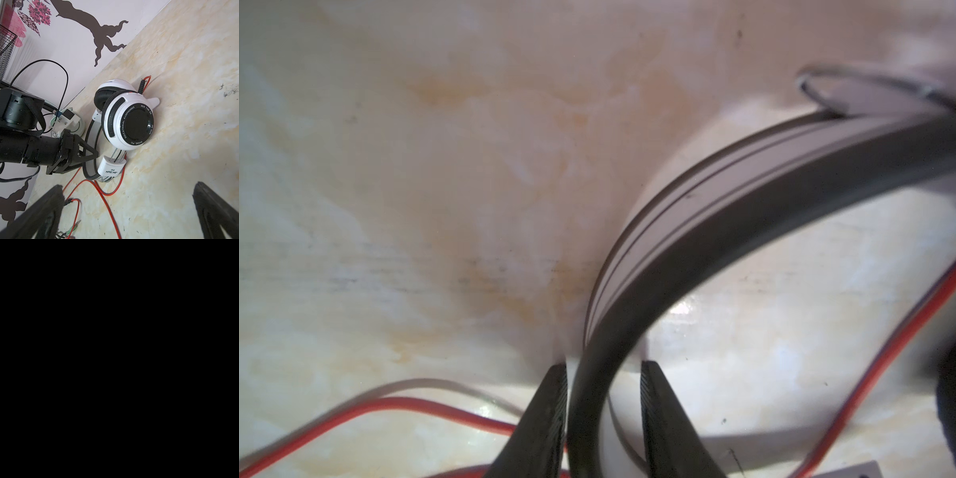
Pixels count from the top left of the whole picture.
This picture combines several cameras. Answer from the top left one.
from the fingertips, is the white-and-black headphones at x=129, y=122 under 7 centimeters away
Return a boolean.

false

